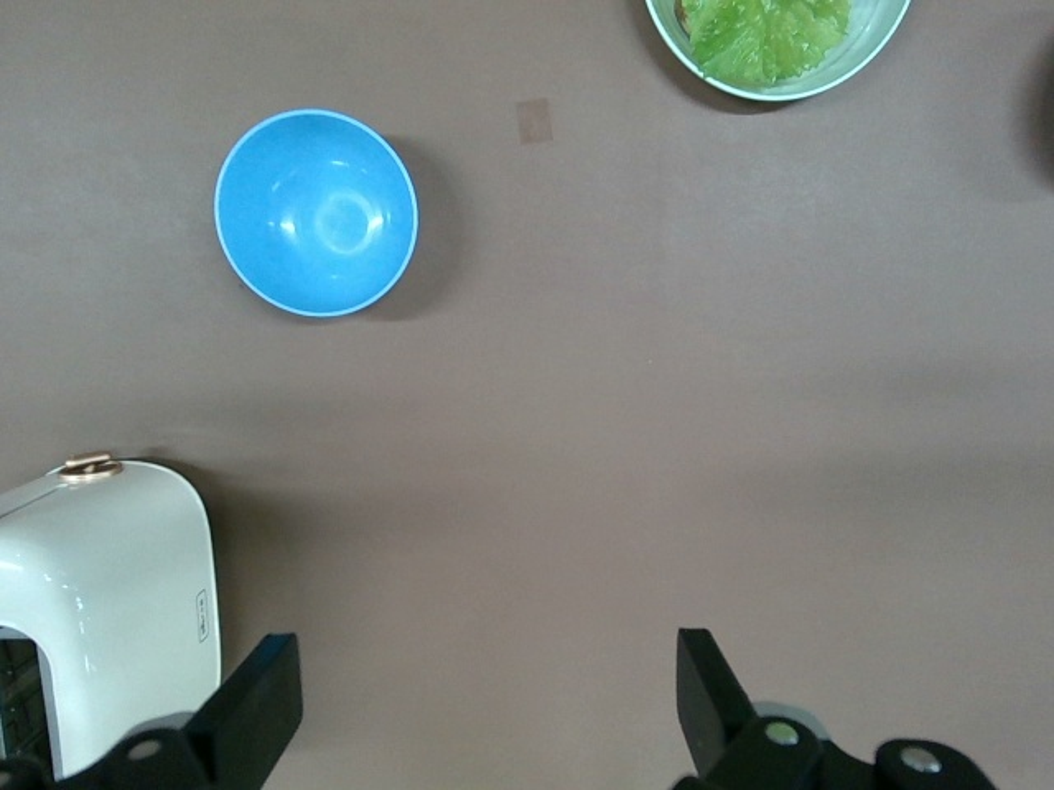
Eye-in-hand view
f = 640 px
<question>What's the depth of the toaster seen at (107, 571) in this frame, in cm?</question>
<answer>about 38.5 cm</answer>
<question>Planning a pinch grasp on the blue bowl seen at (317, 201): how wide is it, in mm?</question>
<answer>about 136 mm</answer>
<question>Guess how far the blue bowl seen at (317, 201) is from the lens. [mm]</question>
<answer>about 468 mm</answer>
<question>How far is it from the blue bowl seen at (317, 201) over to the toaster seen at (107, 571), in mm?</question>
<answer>about 283 mm</answer>
